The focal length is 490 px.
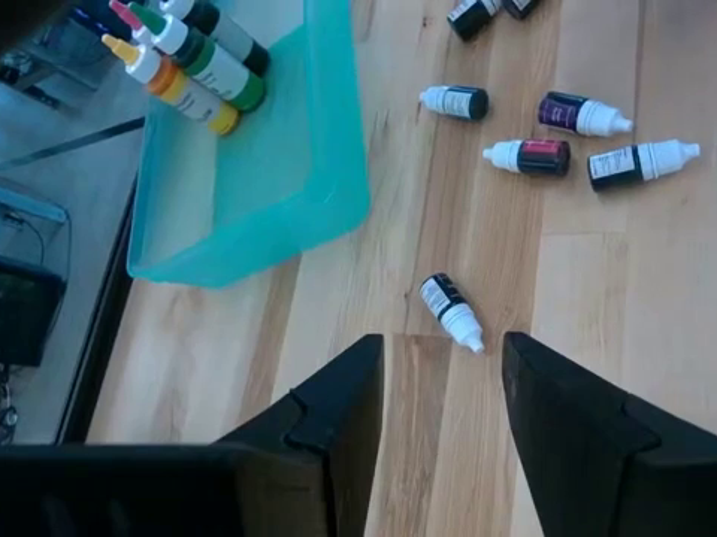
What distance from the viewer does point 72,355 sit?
7.601 ft

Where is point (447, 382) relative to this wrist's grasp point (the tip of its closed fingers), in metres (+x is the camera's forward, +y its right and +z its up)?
(0.153, 0.029, -0.043)

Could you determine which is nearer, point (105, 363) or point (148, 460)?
point (148, 460)

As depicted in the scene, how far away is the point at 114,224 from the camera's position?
2436 mm

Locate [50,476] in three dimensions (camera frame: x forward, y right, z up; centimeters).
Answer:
(3.7, -2.2, -1.5)

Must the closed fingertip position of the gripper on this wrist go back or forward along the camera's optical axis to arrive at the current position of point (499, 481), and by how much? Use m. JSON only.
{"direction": "forward", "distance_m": 0.121}

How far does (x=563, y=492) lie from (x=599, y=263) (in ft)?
0.602

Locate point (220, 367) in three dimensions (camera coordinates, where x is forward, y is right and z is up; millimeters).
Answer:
(380, -105, -76)

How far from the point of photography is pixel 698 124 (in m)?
0.220

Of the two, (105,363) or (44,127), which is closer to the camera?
(105,363)

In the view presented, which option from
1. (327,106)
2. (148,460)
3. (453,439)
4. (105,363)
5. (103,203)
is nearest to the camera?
(148,460)

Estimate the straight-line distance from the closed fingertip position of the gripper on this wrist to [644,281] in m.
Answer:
0.157

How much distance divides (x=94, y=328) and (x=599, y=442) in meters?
0.511

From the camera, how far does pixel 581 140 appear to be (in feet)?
0.828

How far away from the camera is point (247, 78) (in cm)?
43.9

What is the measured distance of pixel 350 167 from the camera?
1.052ft

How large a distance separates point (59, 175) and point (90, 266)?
0.942 m

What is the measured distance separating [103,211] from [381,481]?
2648 millimetres

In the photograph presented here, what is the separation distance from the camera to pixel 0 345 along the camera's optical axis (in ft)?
7.881

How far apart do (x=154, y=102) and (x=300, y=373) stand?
28.8 cm

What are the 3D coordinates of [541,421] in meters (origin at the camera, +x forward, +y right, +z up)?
(0.081, 0.032, -0.026)

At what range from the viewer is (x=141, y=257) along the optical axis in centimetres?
38.2

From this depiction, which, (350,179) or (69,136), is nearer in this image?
(350,179)

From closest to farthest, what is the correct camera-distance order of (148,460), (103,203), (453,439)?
(148,460) → (453,439) → (103,203)

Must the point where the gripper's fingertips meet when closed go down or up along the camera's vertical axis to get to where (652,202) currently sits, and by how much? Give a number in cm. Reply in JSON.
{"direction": "up", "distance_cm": 5.3}

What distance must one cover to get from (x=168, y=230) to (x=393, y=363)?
9.16 inches

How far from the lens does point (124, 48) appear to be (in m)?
0.399
